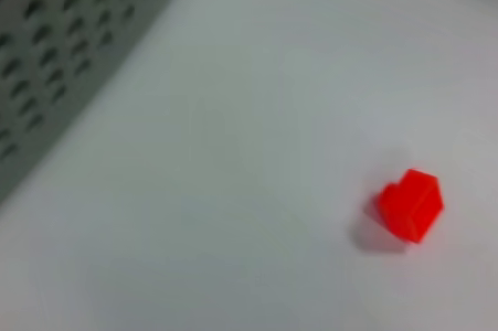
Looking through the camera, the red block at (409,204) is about 200 mm away.
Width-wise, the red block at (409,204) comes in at 17 mm.
